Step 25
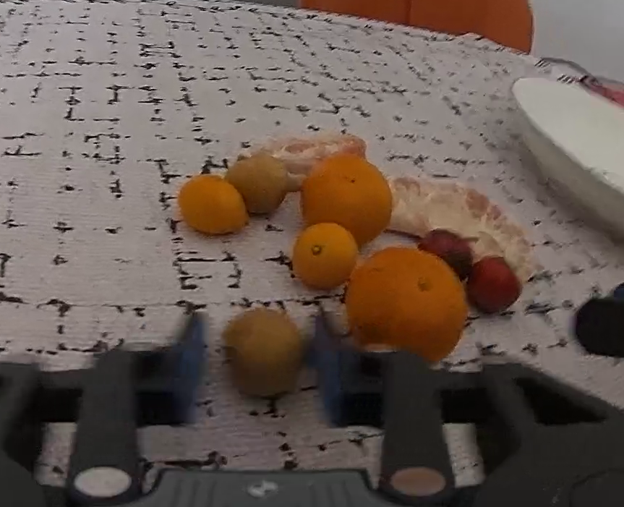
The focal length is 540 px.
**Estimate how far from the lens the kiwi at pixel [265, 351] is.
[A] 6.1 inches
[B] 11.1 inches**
A

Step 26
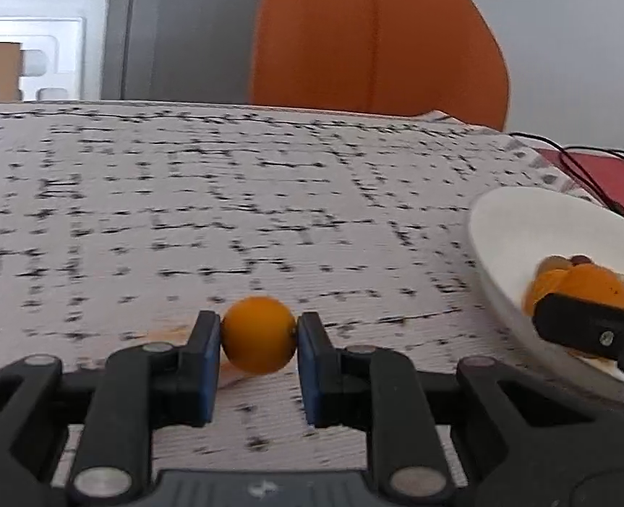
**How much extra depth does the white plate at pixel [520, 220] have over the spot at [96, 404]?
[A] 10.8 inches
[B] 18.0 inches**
A

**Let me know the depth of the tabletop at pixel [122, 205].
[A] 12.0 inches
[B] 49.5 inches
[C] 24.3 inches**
A

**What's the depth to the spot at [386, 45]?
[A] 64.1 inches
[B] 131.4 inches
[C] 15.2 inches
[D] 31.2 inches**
D

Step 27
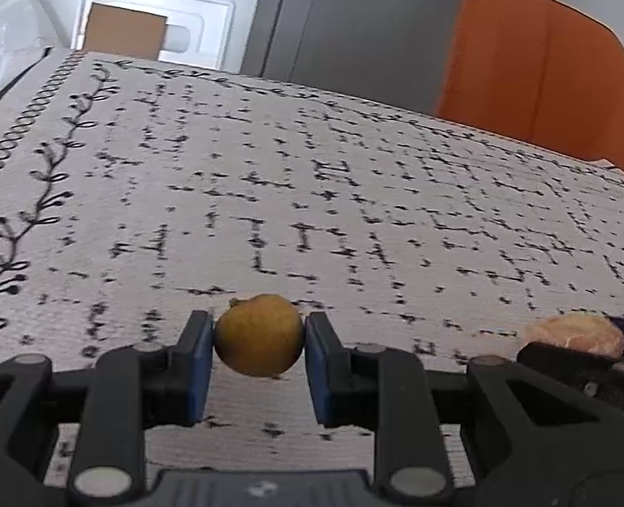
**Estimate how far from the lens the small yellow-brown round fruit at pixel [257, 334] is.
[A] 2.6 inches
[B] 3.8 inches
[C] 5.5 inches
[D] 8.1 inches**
C

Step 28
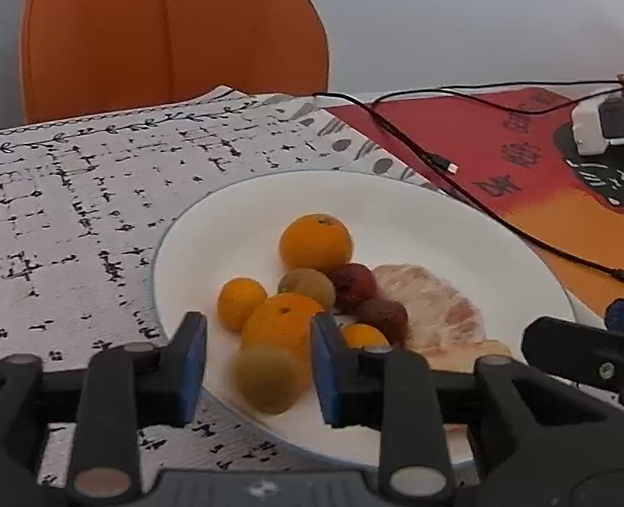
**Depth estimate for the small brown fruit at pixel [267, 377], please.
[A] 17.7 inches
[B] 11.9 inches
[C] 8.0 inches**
C

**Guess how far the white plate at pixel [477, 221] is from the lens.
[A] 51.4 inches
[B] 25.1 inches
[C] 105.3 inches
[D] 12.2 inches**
D

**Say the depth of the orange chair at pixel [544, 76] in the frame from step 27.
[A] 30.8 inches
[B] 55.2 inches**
A

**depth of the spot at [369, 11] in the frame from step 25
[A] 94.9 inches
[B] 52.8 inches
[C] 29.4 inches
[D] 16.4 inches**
C

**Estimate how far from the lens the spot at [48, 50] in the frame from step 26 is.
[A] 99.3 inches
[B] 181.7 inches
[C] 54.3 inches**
C

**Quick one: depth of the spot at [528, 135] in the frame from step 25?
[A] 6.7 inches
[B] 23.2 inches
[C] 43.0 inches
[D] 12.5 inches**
D

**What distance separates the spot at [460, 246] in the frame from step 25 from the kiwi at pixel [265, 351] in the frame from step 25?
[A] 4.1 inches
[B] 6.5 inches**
A

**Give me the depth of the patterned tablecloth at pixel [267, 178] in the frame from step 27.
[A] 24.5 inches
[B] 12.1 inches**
B

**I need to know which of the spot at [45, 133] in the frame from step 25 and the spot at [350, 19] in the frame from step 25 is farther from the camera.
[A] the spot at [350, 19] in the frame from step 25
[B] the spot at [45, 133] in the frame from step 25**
A

